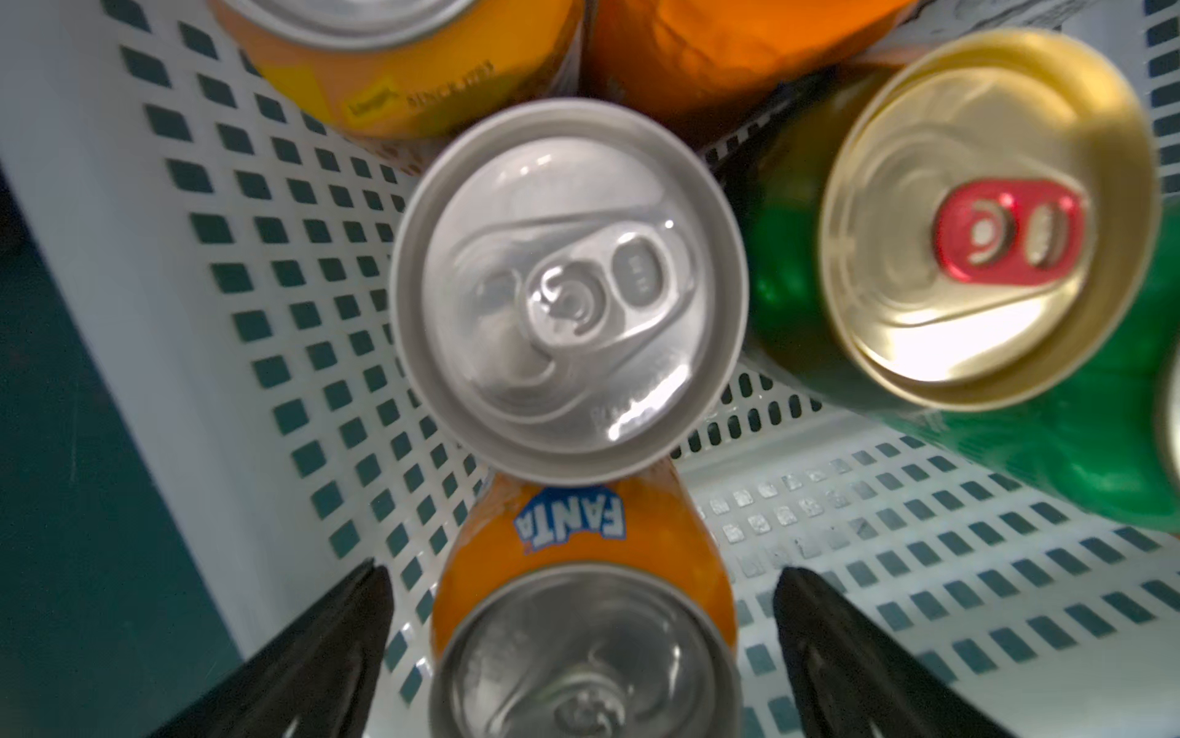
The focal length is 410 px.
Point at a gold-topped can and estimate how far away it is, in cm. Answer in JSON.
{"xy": [948, 203], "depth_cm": 6.3}
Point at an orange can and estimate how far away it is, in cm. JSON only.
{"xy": [584, 621], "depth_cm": 6.9}
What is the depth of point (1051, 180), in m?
0.063
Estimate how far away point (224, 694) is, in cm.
6.3
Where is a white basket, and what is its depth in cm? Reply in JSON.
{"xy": [805, 472], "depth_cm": 18.1}
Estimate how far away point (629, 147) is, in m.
0.061
